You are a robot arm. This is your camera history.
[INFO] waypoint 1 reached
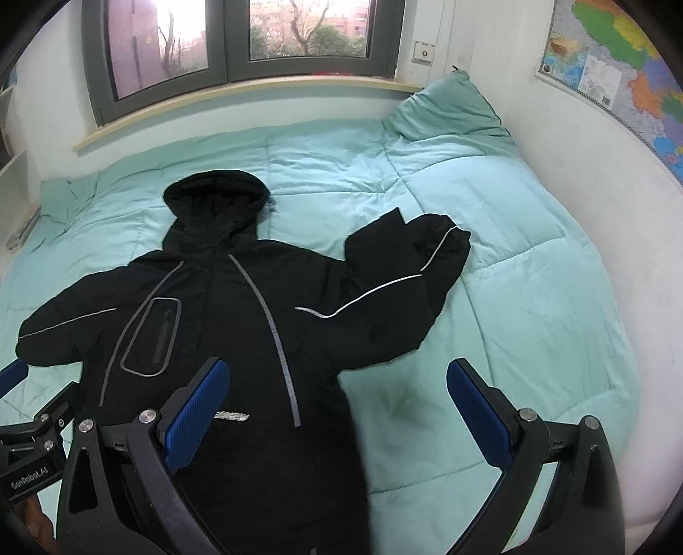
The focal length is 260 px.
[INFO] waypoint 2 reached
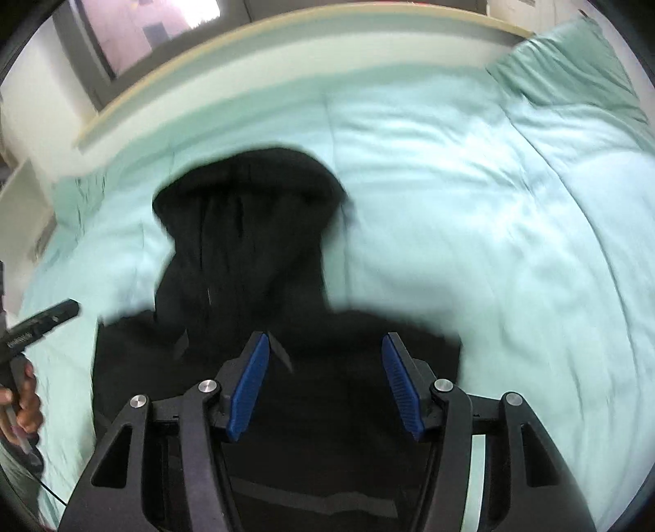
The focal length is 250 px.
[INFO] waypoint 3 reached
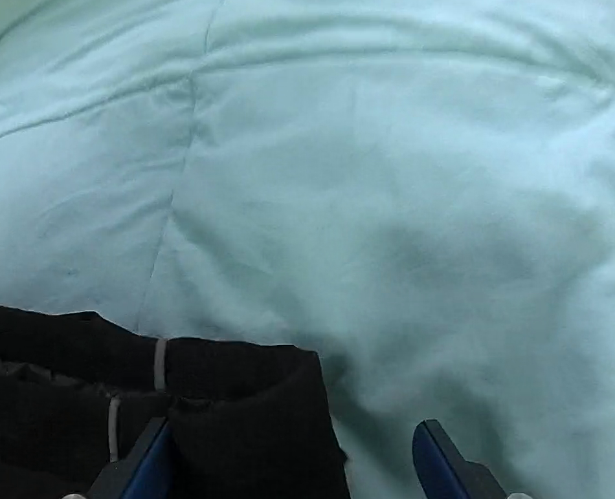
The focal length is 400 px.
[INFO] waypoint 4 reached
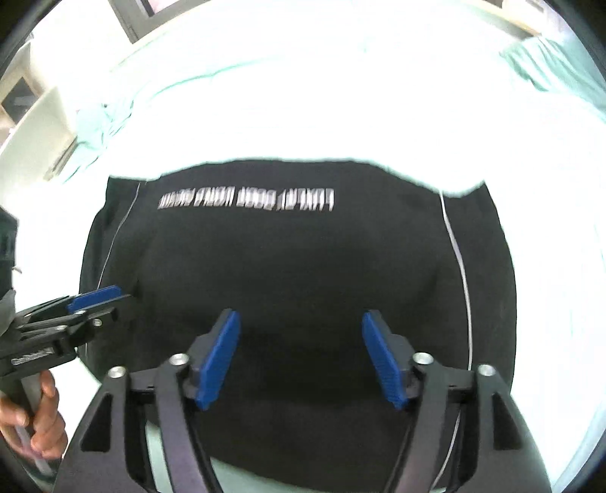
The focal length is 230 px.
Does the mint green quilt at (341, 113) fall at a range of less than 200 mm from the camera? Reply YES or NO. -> NO.
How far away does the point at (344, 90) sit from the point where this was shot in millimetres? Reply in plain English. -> Estimated at 327 mm.
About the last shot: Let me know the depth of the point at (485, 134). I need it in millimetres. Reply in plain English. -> I'd say 239 mm.
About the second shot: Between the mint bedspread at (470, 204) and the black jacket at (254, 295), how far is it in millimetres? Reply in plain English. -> Straight line: 274 mm.
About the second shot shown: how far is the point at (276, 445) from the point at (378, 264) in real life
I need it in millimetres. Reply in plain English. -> It's about 209 mm.
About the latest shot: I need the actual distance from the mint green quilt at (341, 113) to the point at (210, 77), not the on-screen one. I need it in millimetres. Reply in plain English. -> Roughly 387 mm.
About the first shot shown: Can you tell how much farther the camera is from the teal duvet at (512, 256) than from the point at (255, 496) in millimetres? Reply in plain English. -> Looks like 169 mm.
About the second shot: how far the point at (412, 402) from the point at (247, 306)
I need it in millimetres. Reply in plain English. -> Approximately 198 mm.
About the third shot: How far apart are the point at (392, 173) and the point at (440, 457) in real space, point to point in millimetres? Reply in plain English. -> They're about 119 mm apart.
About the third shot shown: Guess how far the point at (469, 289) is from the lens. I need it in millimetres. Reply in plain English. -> The point at (469, 289) sits about 137 mm away.
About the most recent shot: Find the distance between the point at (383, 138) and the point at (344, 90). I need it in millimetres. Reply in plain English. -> 140 mm
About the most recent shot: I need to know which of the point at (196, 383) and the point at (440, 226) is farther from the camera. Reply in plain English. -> It's the point at (440, 226).
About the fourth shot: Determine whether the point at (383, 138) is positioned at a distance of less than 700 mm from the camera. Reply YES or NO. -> YES.
